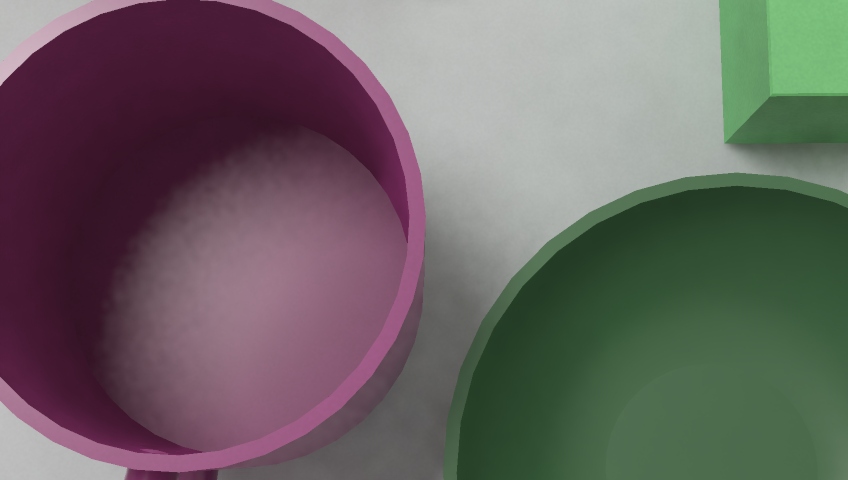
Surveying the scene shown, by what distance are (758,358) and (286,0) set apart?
150 mm

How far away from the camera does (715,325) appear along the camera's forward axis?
361 millimetres

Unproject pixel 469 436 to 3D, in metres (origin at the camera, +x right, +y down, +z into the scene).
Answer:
(0.010, 0.044, 0.329)

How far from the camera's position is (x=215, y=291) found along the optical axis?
36.3 cm

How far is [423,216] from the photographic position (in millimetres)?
269

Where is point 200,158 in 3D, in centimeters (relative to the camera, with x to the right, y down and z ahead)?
(-5.6, -2.0, 36.8)

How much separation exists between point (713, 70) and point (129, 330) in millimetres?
161

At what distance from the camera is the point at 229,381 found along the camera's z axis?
35.9 centimetres

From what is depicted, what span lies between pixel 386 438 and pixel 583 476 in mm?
49

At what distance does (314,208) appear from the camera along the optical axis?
366mm

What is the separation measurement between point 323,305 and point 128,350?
4.9 centimetres

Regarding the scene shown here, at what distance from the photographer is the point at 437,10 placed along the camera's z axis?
378 mm

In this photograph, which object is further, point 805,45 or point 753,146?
point 753,146

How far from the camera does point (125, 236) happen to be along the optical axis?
365 mm

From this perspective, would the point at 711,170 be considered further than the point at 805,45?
Yes

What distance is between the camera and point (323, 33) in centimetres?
27.4

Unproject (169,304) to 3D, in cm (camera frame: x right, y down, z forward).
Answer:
(-6.3, 1.6, 36.2)

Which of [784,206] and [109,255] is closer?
[784,206]

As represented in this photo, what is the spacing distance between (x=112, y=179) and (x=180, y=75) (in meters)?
0.051

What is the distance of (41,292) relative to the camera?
13.15 inches

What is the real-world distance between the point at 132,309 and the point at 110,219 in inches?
0.92
